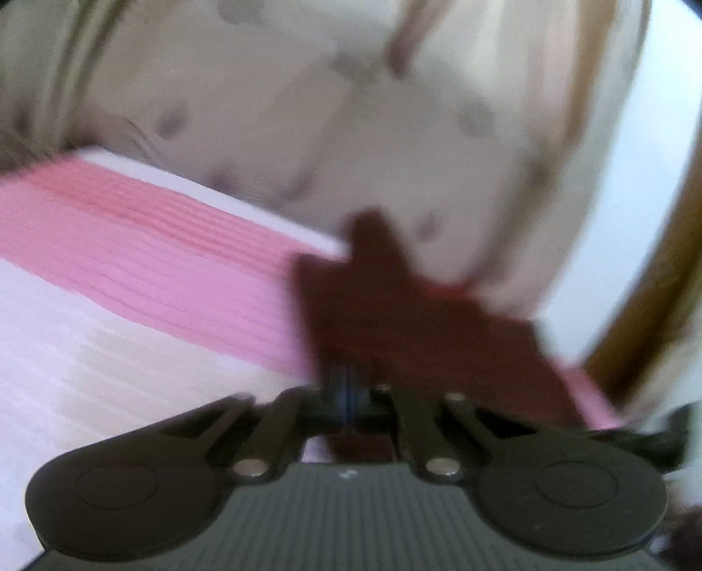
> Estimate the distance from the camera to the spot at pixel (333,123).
48.4 cm.
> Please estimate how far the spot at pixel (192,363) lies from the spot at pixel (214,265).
14.0 cm.
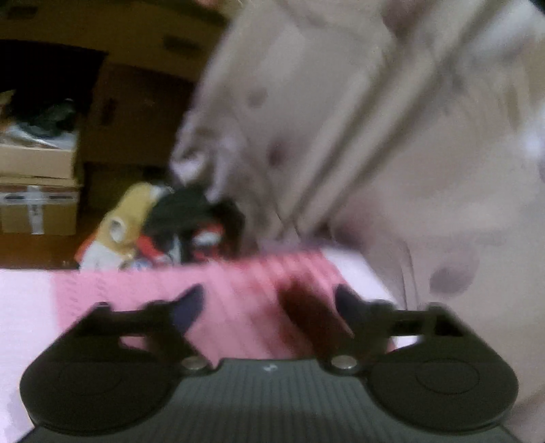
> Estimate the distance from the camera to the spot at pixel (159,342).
6.6 cm.
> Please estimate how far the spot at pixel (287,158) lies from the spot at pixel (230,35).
35.5 cm.
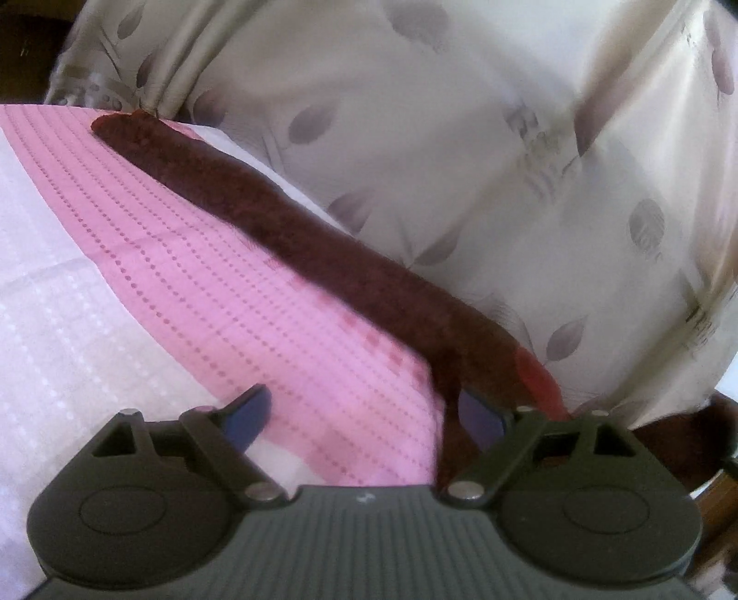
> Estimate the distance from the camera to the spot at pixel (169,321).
15.6 cm.
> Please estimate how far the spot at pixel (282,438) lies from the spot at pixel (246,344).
6.0 cm.
